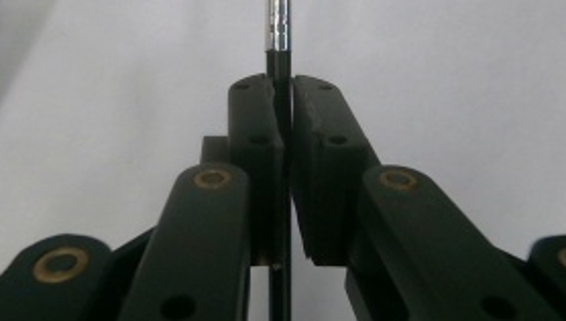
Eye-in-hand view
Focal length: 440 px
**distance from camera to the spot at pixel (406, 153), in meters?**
0.160 meters

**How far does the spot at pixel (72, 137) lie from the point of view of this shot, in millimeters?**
151 millimeters

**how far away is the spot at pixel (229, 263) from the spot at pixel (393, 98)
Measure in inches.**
4.6 inches

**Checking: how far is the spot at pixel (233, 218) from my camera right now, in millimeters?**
70 millimeters

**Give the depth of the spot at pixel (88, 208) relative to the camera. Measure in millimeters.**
148 millimeters

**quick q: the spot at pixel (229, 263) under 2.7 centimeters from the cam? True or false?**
False

